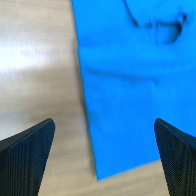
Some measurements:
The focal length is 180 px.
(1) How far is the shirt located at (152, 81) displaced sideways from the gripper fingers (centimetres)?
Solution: right: 6.4 centimetres
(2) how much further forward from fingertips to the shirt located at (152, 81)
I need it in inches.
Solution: 3.8 inches
